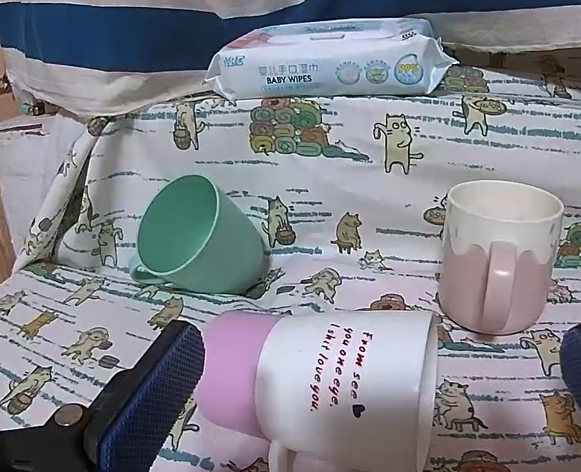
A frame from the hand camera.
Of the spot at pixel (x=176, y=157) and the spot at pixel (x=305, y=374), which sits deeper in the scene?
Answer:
The spot at pixel (x=176, y=157)
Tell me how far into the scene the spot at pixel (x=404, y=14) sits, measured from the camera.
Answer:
14.8 inches
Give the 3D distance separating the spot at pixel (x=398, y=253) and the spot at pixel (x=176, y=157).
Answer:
9.2 inches
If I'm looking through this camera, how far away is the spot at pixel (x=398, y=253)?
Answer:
14.8 inches
